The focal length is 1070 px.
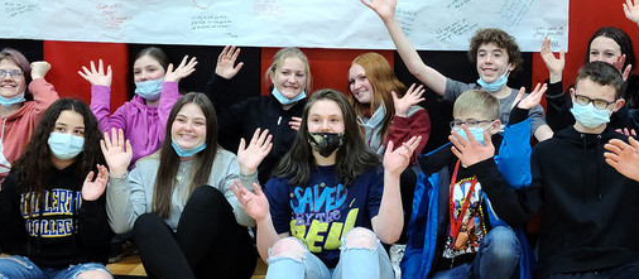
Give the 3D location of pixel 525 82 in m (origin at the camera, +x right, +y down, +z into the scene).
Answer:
(1.05, -0.29, 5.39)

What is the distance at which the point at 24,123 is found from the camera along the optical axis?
5.33 metres

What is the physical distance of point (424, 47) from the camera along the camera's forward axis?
5421mm

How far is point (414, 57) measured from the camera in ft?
16.7

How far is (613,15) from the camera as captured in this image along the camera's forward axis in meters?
5.28

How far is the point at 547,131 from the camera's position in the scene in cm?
445

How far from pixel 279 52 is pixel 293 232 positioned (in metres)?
1.32

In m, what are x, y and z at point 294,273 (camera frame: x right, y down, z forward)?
(-0.09, 0.48, 3.92)

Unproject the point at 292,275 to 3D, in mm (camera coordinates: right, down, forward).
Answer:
(-96, 491, 3906)

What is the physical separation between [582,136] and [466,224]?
0.59m

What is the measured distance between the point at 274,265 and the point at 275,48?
1.85 meters

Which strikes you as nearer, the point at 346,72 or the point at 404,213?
the point at 404,213

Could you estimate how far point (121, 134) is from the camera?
447 centimetres

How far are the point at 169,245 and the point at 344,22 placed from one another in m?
1.70

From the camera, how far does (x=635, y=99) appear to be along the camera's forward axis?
4.98 meters

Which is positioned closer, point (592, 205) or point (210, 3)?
point (592, 205)

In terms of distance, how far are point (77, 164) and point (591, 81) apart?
6.93 feet

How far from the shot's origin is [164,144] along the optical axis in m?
4.61

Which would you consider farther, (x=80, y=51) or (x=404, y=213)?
(x=80, y=51)

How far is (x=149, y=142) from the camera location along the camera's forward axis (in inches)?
203

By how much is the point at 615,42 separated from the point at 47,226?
2.63m
